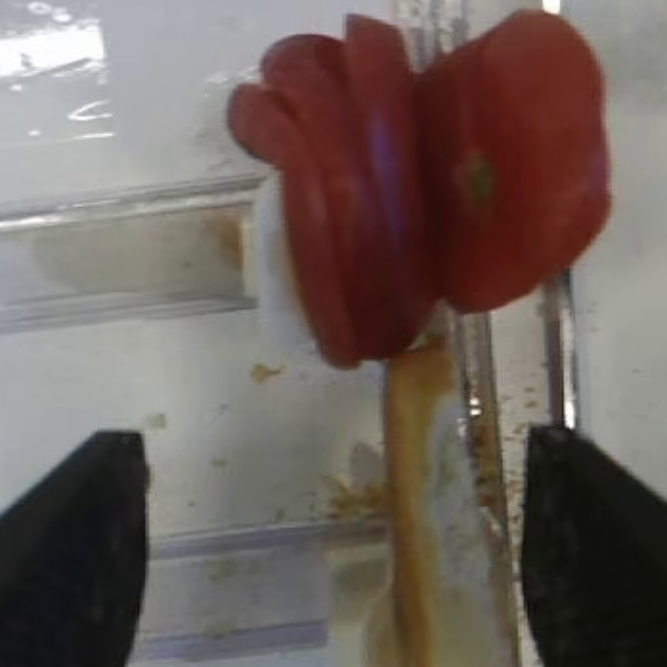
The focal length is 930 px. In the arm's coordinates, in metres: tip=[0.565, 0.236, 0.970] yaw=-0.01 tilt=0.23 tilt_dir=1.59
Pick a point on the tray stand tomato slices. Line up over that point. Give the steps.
Tray stand tomato slices: pixel (423, 180)
Going straight down, the gripper lands at: (332, 345)
Error right in the image ≈ 0.021 m
Error up in the image ≈ 0.036 m
Image right, in the arm's axes = (cos(yaw), sin(yaw)) = (cos(-0.01), sin(-0.01)) = (1.000, -0.010)
Image up, in the arm's axes = (-sin(yaw), cos(yaw)) = (0.010, 1.000)
Move = error right × image right + error up × image up = 0.021 × (1.000, -0.010) + 0.036 × (0.010, 1.000) = (0.021, 0.036) m
New position = tip + move = (0.565, 0.236) + (0.021, 0.036) = (0.586, 0.272) m
Distance to move = √(0.021² + 0.036²) = 0.042 m
Lined up before the move (within 0.02 m)? 0.042 ≥ 0.02, so no
